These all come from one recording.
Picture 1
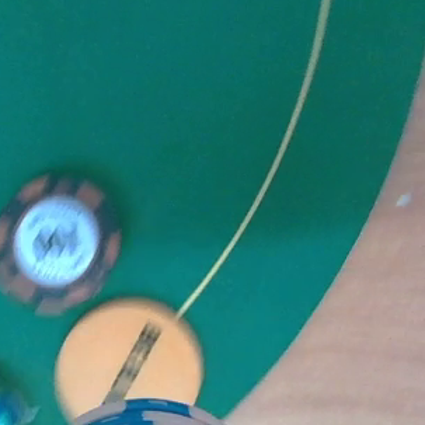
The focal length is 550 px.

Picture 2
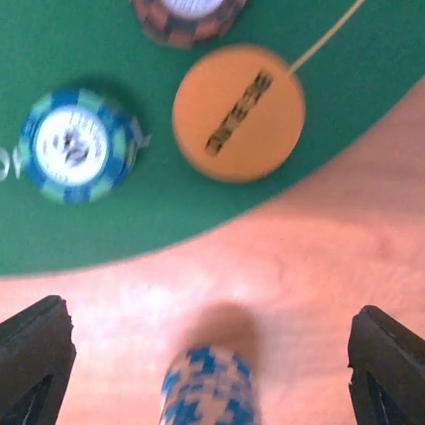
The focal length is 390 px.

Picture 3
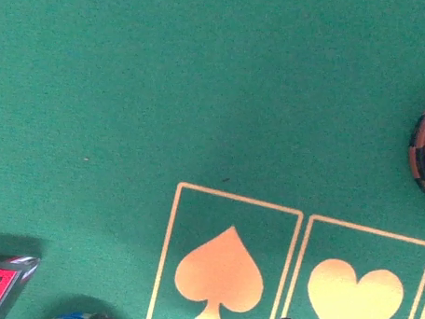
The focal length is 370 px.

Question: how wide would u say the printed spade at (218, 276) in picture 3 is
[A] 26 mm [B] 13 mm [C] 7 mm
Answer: A

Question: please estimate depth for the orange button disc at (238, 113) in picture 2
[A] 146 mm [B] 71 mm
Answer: A

